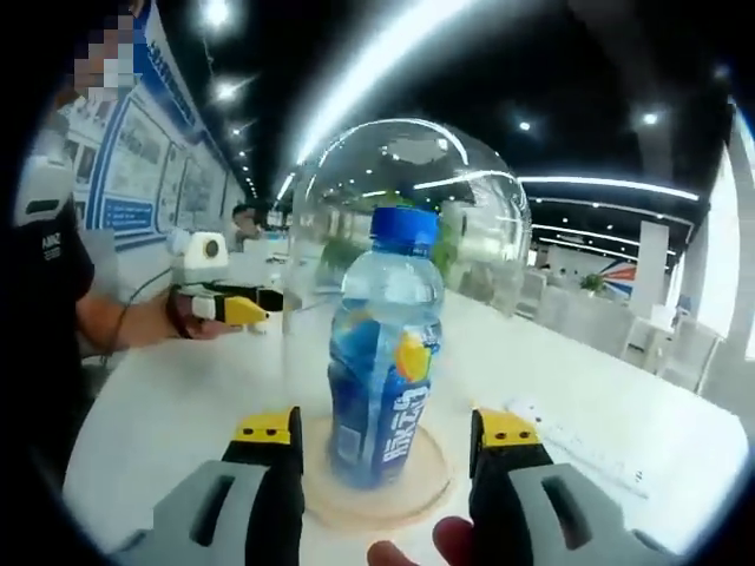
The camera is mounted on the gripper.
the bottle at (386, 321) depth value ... 12.9 centimetres
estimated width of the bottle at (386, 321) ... 6.1 centimetres
